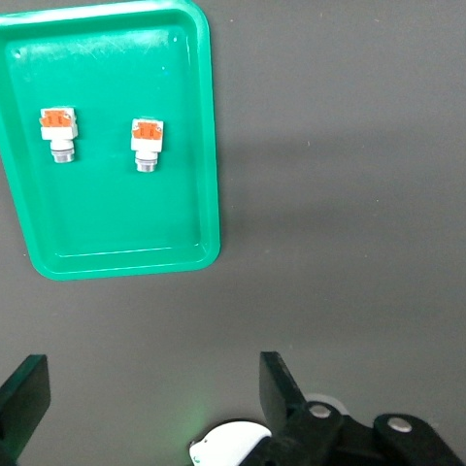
Identify whether the green tray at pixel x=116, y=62 is left or right of the gripper in the image.
(A) left
(B) right
A

Along the line the hand is pointing, how far ahead of the fingertips does the green tray lie?
(A) 30.4 cm
(B) 15.8 cm
A

